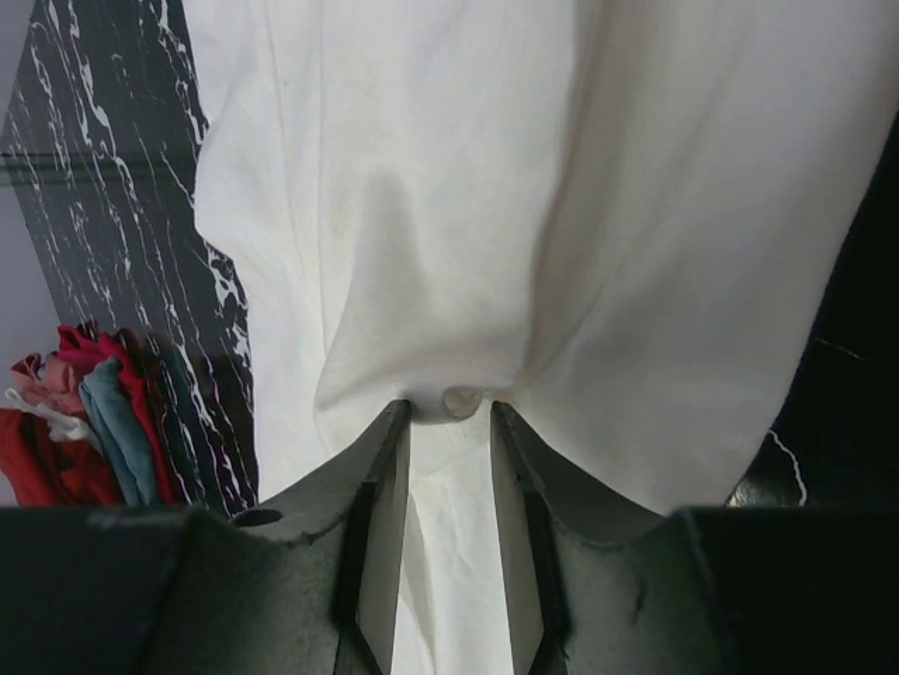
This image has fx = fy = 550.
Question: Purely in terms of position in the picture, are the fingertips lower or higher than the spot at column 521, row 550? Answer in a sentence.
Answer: In the picture, the fingertips appear higher than the spot at column 521, row 550.

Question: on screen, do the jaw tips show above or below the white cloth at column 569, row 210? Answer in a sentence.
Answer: The jaw tips appear below the white cloth at column 569, row 210 in the frame.

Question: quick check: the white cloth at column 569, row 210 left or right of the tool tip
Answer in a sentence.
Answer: Relative to the end effector, the white cloth at column 569, row 210 falls on the right.

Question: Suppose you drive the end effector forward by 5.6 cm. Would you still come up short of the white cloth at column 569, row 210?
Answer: No

